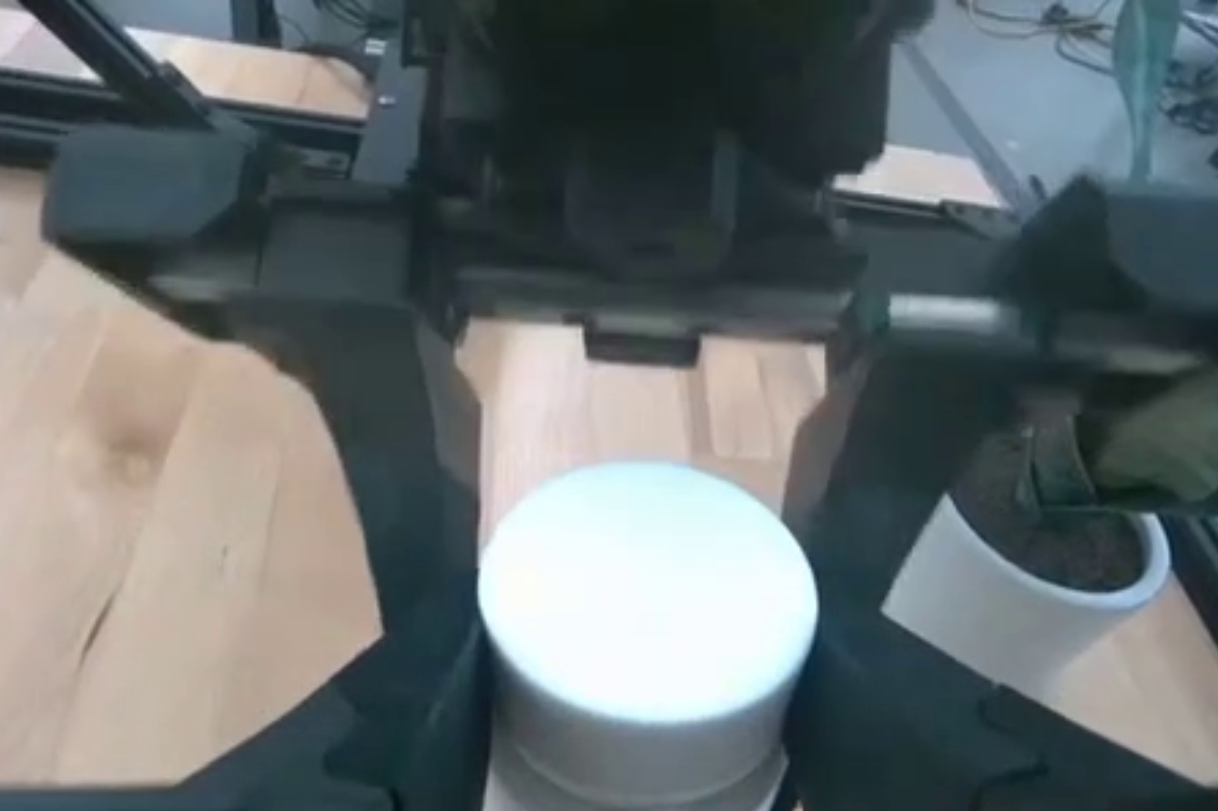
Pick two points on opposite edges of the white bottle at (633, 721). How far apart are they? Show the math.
Actual size ≈ 3.0 cm
Endpoints: (495, 728), (782, 715)
Apparent size = sqrt((782 - 495)^2 + (728 - 715)^2) = 287 px
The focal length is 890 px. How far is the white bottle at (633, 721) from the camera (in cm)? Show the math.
Distance = focal length * actual size / apparent size = 890 * 3.0 / 287 = 9.3 cm
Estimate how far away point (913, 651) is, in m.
0.08
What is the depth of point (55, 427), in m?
0.38
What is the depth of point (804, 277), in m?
0.14
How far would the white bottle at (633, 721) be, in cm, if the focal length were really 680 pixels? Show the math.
Distance = focal length * actual size / apparent size = 680 * 3.0 / 287 = 7.1 cm
